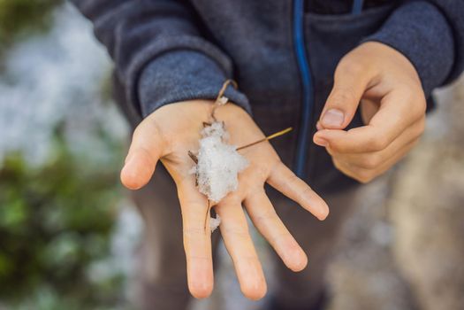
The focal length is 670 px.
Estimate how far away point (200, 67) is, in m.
0.423
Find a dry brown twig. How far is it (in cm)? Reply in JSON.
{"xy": [213, 117], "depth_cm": 41.9}
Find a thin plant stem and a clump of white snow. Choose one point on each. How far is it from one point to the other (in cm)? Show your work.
Thin plant stem: at (267, 138), depth ≈ 42.4 cm
Clump of white snow: at (217, 163), depth ≈ 42.0 cm
Gap in the image plane ≈ 3.5 cm
Depth gap = 42.4 − 42.0 = 0.4 cm
Total distance = √(gap in the image plane² + depth gap²) = √(3.5² + 0.4²) = 3.5 cm
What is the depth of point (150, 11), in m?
0.439
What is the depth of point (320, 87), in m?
0.448
